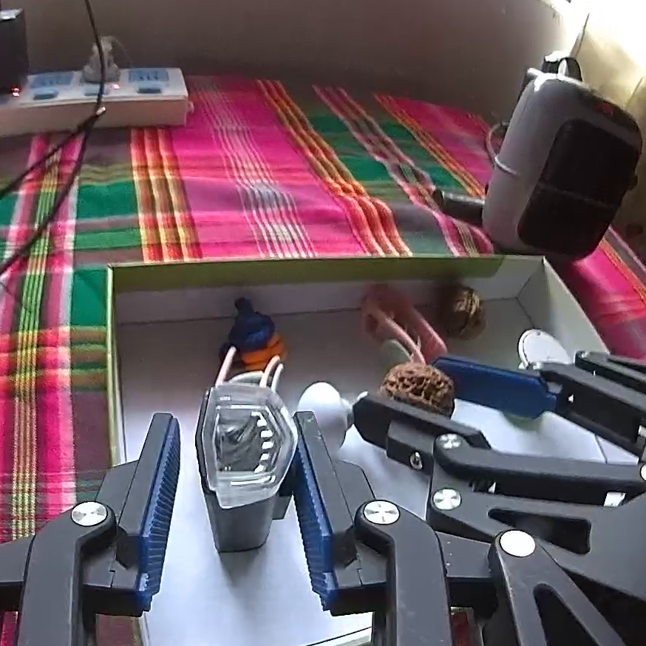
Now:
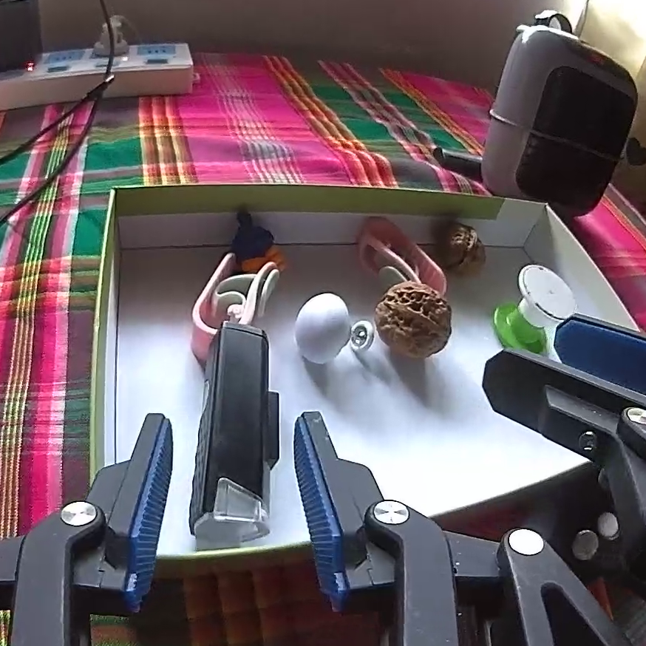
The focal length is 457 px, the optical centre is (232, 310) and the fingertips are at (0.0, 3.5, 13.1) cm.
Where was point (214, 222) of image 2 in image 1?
[215, 298]
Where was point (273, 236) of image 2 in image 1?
[275, 321]
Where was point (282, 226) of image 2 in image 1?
[285, 298]
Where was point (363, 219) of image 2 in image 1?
[365, 287]
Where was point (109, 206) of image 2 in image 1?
[108, 278]
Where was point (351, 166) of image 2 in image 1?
[353, 215]
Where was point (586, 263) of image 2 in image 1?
[578, 315]
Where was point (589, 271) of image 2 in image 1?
[580, 324]
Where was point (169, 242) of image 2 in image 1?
[168, 316]
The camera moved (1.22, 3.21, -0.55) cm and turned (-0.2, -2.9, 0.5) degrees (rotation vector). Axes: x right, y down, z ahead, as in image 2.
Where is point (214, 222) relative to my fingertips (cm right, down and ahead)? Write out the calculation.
Match in image 1: (215, 298)
Lens distortion: small
With the camera's turn undone = (215, 298) rotated by (0.2, 2.9, -0.5) degrees = (238, 296)
Parallax in y = 296 − 222 = 74 px
Pixels from centre = 296 − 310 = -14 px
Depth = (focal length × move down − pixels from centre × move ahead) / parallax = (457 × 3.21 − (-14) × (-0.55)) / 74 = (1466.97 − 7.7) / 74 = 1459.27 / 74 = 19.7 cm
Right of the camera = (x − centre x) × depth / focal length = (214 − 232) × 19.7 / 457 = -0.8 cm
Down from the camera = (y − centre y) × depth / focal length = (222 − 310) × 19.7 / 457 = -3.8 cm
From the fingertips = (right, down, depth) − fingertips = (-0.8, -3.8, 19.7) − (0.0, 3.5, 13.1) = (-0.8, -7.3, 6.6) cm
Would the fingertips close on that exact spot? no
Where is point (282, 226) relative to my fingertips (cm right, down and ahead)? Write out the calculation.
Match in image 1: (285, 298)
Lens distortion: small
With the camera's turn undone = (285, 298) rotated by (0.2, 2.9, -0.5) degrees = (308, 296)
Parallax in y = 296 − 226 = 70 px
Pixels from centre = 296 − 310 = -14 px
Depth = (focal length × move down − pixels from centre × move ahead) / parallax = (457 × 3.21 − (-14) × (-0.55)) / 70 = (1466.97 − 7.7) / 70 = 1459.27 / 70 = 20.8 cm
Right of the camera = (x − centre x) × depth / focal length = (282 − 232) × 20.8 / 457 = 2.3 cm
Down from the camera = (y − centre y) × depth / focal length = (226 − 310) × 20.8 / 457 = -3.8 cm
From the fingertips = (right, down, depth) − fingertips = (2.3, -3.8, 20.8) − (0.0, 3.5, 13.1) = (2.3, -7.3, 7.7) cm
Would the fingertips close on that exact spot? no
